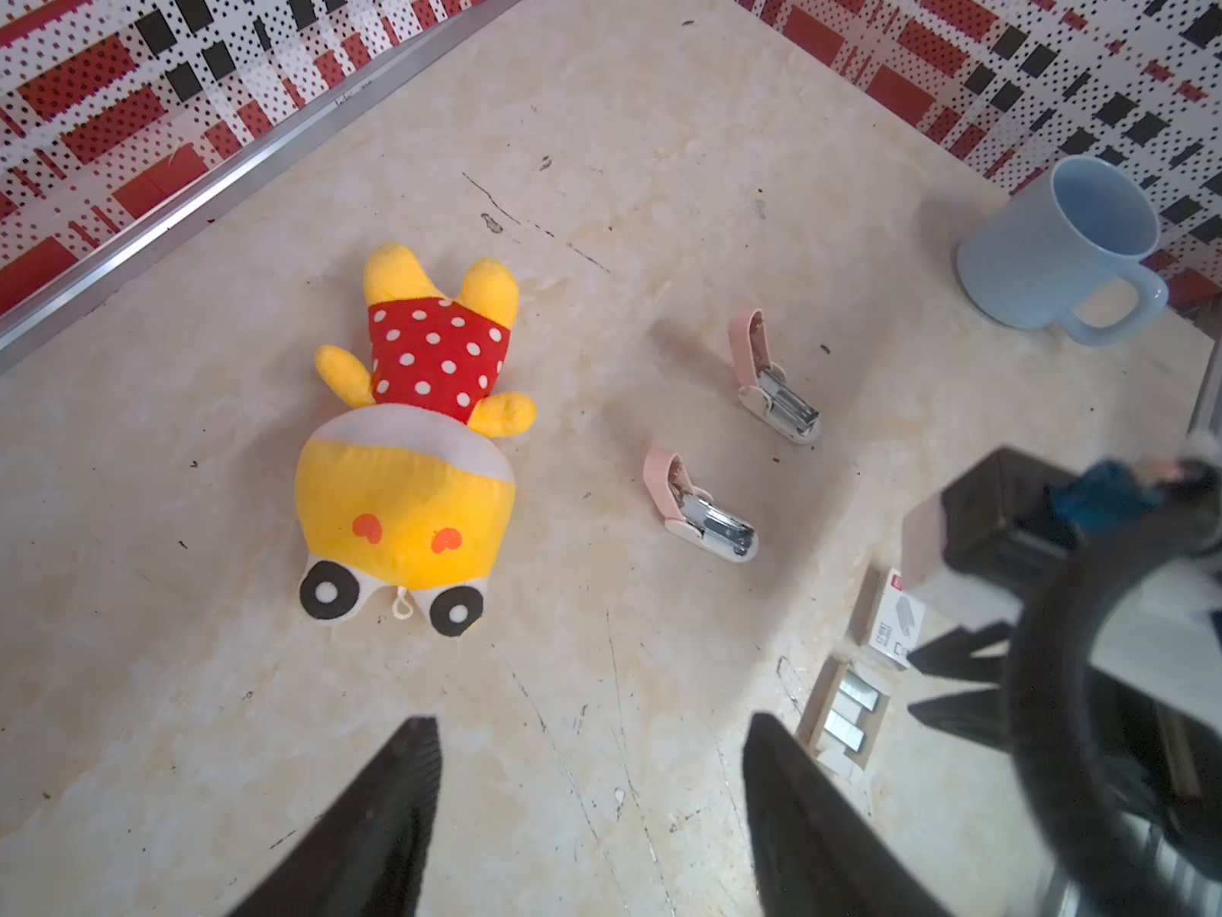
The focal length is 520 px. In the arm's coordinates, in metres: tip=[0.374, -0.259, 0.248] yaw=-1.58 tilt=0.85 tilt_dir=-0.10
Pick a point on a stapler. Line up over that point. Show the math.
Stapler: at (707, 524)
Where the gripper would land: (546, 697)
Gap right in the picture: about 0.105 m
Gap up in the picture: about 0.098 m
Picture right, in the arm's axes = (cos(yaw), sin(yaw)) = (cos(-1.58), sin(-1.58)) = (-0.009, -1.000)
Picture up, in the arm's axes = (-sin(yaw), cos(yaw)) = (1.000, -0.009)
Move = gap right * picture right + gap up * picture up = 0.105 * (-0.009, -1.000) + 0.098 * (1.000, -0.009) = (0.097, -0.106) m
New position = tip + move = (0.374, -0.259) + (0.097, -0.106) = (0.471, -0.365) m
Length of the move = sqrt(0.097^2 + (-0.106)^2) = 0.144 m
Lined up already (within 0.02 m)? 0.144 >= 0.02, so no
